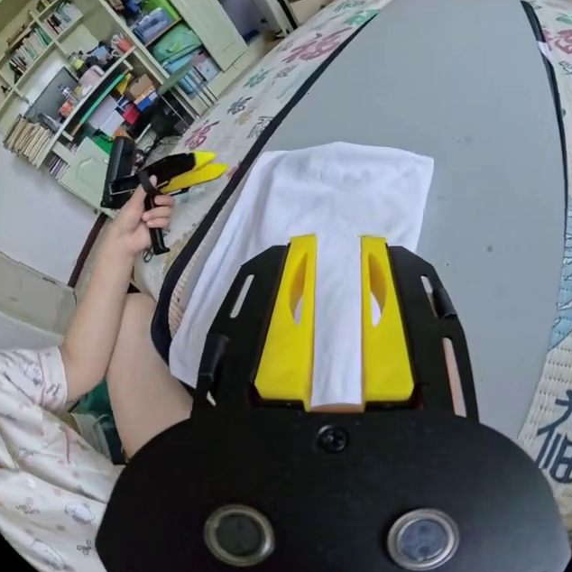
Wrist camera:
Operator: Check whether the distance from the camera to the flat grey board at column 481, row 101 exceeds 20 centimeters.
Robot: Yes
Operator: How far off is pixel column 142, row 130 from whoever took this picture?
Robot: 299.3 centimeters
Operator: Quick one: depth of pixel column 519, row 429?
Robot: 19.8 centimeters
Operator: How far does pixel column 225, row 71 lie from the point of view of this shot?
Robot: 275.6 centimeters
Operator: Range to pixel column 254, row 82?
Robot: 94.7 centimeters
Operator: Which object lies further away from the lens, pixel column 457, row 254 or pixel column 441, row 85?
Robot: Pixel column 441, row 85
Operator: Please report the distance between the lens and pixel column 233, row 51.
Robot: 263.1 centimeters
